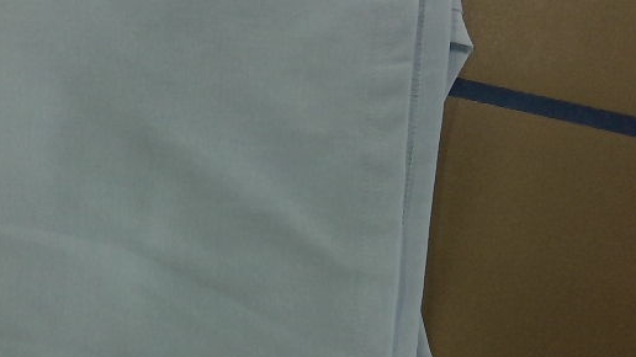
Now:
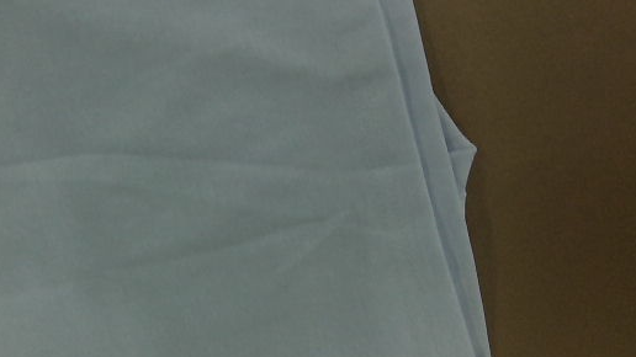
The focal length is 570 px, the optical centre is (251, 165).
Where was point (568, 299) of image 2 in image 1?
out of view
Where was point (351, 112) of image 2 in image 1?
[350, 302]
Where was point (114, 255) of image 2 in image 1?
[114, 341]
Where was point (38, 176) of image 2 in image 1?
[78, 252]
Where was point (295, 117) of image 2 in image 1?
[302, 287]
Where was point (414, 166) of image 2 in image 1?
out of view
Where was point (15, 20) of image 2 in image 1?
[108, 120]
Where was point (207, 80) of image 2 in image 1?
[243, 229]
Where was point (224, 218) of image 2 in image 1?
[215, 347]
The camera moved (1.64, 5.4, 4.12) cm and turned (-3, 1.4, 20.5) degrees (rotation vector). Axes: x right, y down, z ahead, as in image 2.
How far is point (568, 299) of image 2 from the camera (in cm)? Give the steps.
In image 1: out of view, so can't triangulate
Depth by eye ≈ 22.8 cm
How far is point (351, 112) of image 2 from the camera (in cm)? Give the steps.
In image 1: (350, 302)
Lens distortion: small
Without the rotation = (350, 302) rotated by (3, -1.4, -20.5) degrees = (371, 231)
Disparity in y = 231 − 112 = 119 px
Pixels from centre = 231 − 165 = 66 px
Depth = (focal length × move down − pixels from centre × move ahead) ÷ disparity = (570 × 5.4 − 66 × 4.12) ÷ 119 = (3078 − 271.92) ÷ 119 = 2806.08 ÷ 119 = 23.6 cm
